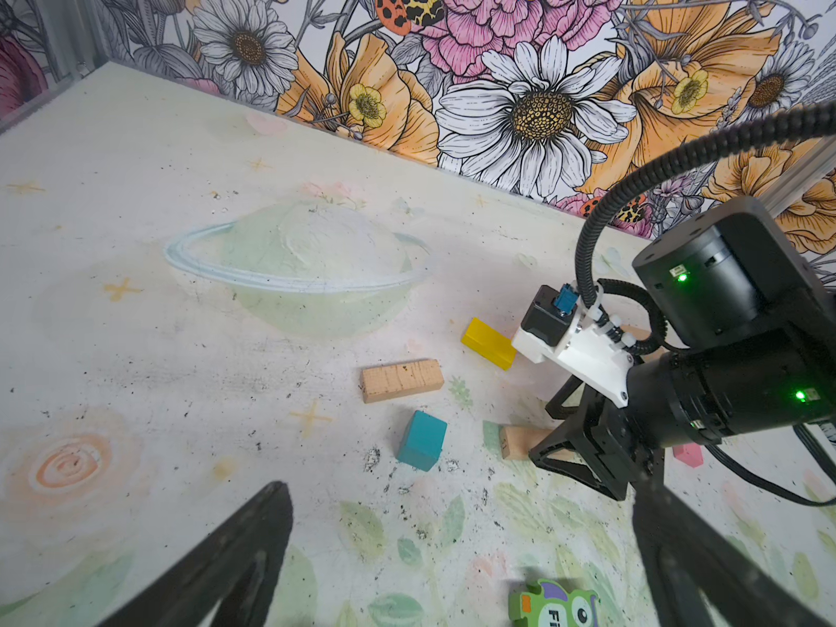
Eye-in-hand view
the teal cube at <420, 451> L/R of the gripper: left
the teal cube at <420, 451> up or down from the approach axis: down
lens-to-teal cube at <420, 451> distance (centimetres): 27.7
